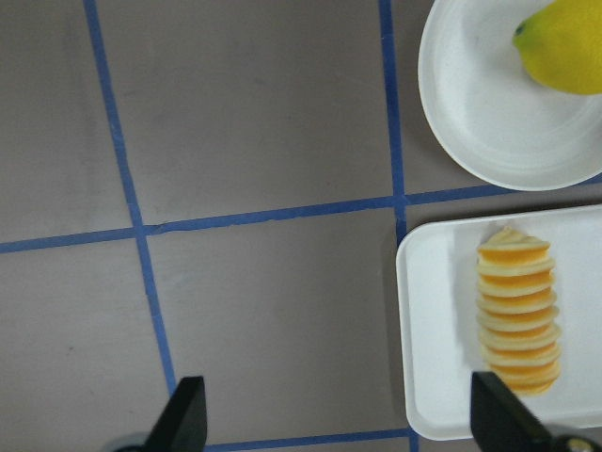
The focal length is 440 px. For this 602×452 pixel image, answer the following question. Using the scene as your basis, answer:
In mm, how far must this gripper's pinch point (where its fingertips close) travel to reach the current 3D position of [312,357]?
278

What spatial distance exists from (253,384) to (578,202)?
13.63 inches

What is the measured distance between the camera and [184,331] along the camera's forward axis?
42.7cm

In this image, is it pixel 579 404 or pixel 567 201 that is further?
pixel 579 404

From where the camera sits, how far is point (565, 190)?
0.379 metres

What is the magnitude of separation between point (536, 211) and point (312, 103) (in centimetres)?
21.8

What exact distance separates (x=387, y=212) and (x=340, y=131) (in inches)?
3.24

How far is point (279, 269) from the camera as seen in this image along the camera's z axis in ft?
1.336

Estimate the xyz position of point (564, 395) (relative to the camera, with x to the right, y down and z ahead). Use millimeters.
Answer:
(256, 165, 426)

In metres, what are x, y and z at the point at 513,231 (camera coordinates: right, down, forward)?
(0.180, 0.004, 0.374)

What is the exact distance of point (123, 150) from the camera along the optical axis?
385 millimetres

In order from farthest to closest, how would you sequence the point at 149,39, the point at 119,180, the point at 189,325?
the point at 189,325, the point at 119,180, the point at 149,39

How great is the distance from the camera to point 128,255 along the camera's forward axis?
1.343 ft

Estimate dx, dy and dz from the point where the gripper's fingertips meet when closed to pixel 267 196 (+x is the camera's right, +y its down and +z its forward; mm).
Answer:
(-43, -84, 230)

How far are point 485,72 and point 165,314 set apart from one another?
0.357 metres

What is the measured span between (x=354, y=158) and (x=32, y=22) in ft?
0.957

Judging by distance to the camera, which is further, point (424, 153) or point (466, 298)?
point (466, 298)

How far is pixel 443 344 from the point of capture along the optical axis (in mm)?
418

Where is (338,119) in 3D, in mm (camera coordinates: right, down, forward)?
(30, -91, 371)

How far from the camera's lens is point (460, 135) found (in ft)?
1.189

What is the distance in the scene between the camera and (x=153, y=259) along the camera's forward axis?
409 millimetres

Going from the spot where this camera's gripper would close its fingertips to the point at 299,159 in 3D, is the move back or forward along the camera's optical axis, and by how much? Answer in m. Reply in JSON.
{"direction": "forward", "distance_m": 0.221}

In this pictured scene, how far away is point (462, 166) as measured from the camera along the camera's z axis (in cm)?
34.7

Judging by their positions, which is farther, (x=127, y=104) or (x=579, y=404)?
(x=579, y=404)

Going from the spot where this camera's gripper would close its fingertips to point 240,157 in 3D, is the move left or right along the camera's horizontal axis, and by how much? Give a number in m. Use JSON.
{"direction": "left", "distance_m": 0.066}

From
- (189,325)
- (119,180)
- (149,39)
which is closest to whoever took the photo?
(149,39)

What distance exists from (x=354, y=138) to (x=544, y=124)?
0.515ft
